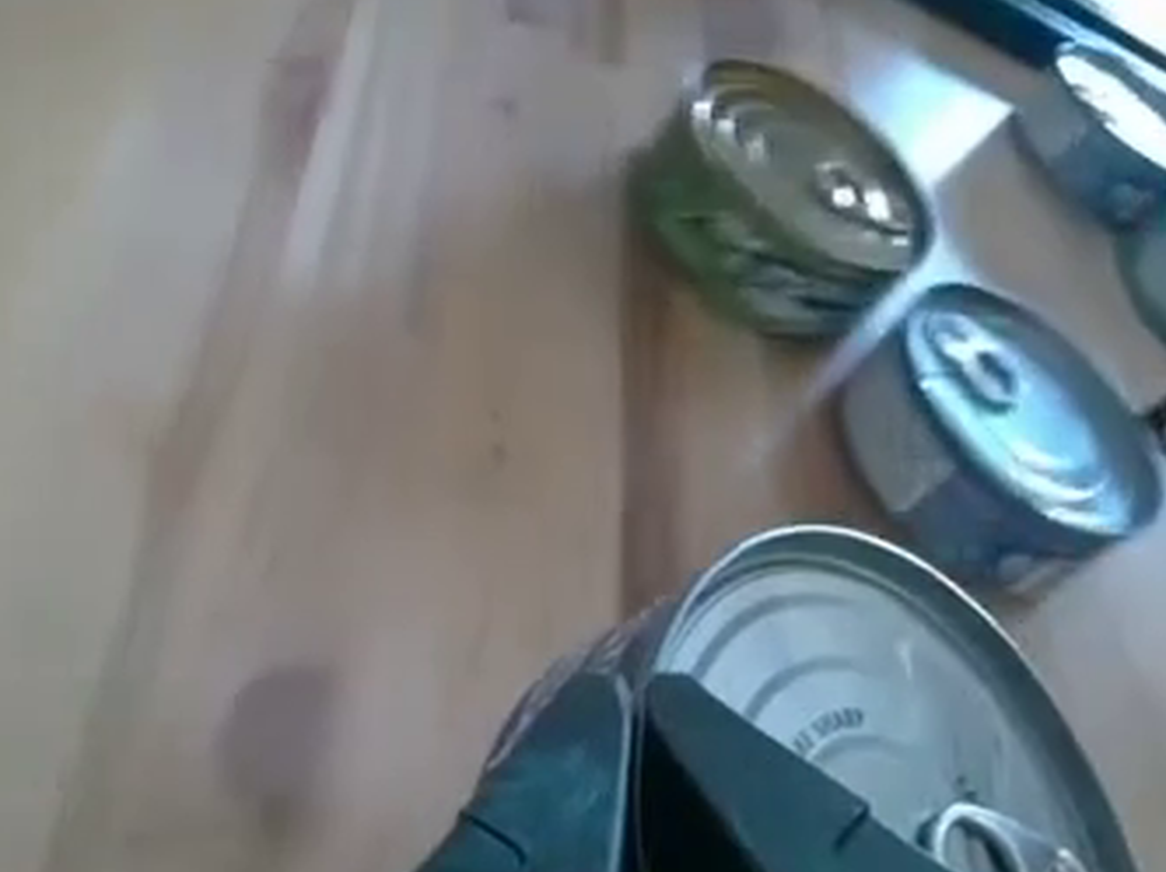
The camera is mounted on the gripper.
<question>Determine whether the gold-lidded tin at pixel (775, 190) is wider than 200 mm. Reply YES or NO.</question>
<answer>NO</answer>
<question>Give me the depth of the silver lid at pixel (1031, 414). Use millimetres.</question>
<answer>304 mm</answer>
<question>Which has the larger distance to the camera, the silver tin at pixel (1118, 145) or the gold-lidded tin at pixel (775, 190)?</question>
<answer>the silver tin</answer>
